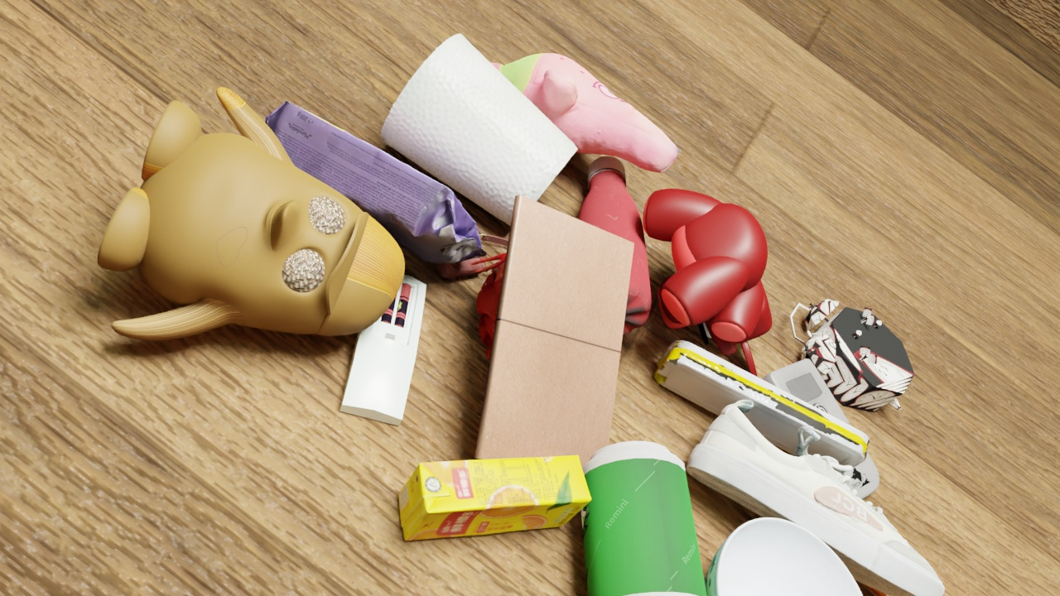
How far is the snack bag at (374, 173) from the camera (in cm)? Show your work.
Edges: (280, 106), (478, 257)
Physical size across the line of sight ≈ 21.7 cm
Size in pixels = sqrt((478 - 280)^2 + (257 - 106)^2) = 249 px
Focal length ≈ 760 px
Distance from the camera = focal length * physical size / size in pixels = 760 * 21.7 / 249 = 66.2 cm
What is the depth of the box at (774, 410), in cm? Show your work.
Edges: (662, 356), (863, 460)
Physical size across the line of sight ≈ 21.9 cm
Size in pixels = sqrt((863 - 662)^2 + (460 - 356)^2) = 226 px
Distance from the camera = focal length * physical size / size in pixels = 760 * 21.9 / 226 = 73.6 cm
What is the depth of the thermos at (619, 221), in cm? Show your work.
Edges: (590, 163), (646, 321)
Physical size across the line of sight ≈ 17.7 cm
Size in pixels = sqrt((646 - 590)^2 + (321 - 163)^2) = 168 px
Distance from the camera = focal length * physical size / size in pixels = 760 * 17.7 / 168 = 80.1 cm
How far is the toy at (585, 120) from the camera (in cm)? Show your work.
Edges: (517, 60), (660, 172)
Physical size across the line of sight ≈ 20.0 cm
Size in pixels = sqrt((660 - 517)^2 + (172 - 60)^2) = 182 px
Distance from the camera = focal length * physical size / size in pixels = 760 * 20.0 / 182 = 83.5 cm
